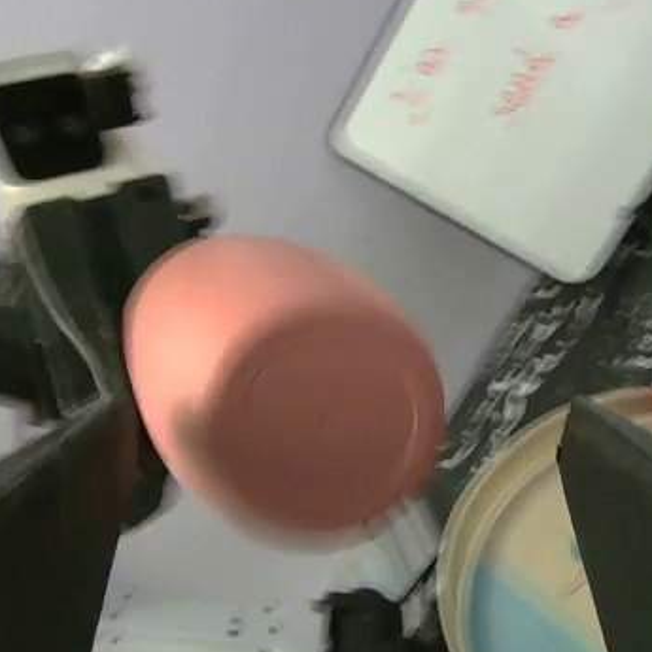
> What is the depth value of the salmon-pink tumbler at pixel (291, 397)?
Along the camera's viewing axis, the salmon-pink tumbler at pixel (291, 397) is 14.4 cm out.
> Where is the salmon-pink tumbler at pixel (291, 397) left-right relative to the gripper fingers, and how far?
The lateral shift required before the jaws line up with the salmon-pink tumbler at pixel (291, 397) is 1.0 cm left.
